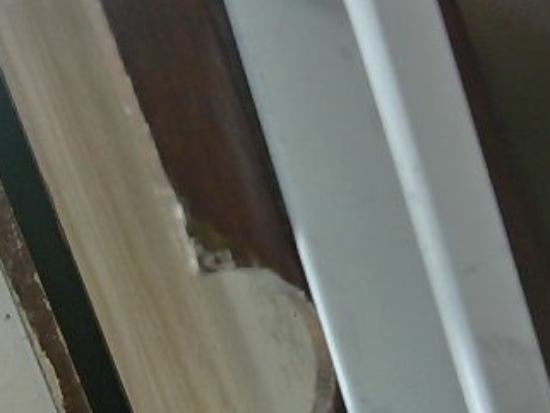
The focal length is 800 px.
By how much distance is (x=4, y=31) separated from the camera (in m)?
0.331

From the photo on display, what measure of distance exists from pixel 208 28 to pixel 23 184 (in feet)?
0.656

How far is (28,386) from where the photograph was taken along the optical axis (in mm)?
320

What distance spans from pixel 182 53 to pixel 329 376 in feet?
0.215

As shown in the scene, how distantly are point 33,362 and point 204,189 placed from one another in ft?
0.668

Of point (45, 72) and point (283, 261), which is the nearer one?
point (283, 261)

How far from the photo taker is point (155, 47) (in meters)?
0.148

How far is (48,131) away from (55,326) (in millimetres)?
79

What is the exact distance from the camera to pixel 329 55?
141 mm

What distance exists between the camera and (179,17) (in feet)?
0.488

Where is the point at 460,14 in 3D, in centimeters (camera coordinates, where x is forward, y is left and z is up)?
(17.2, -3.9, 4.1)

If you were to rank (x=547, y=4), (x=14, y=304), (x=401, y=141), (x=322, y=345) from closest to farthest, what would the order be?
(x=401, y=141), (x=322, y=345), (x=547, y=4), (x=14, y=304)

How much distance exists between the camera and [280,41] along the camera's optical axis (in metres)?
0.141

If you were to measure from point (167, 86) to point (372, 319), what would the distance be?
5.7 centimetres

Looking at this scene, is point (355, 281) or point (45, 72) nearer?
point (355, 281)

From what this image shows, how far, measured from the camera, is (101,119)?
13.12 inches

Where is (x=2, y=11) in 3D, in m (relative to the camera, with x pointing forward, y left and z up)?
(0.331, 0.111, 0.080)

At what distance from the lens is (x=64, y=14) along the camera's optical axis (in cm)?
33.7

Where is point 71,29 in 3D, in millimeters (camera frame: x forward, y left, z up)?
(337, 85, 73)

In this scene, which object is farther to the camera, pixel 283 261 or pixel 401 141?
pixel 283 261

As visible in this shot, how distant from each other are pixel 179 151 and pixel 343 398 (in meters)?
0.054

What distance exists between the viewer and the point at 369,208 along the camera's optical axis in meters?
0.141

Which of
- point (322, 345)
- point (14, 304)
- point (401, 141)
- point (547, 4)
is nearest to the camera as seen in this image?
point (401, 141)
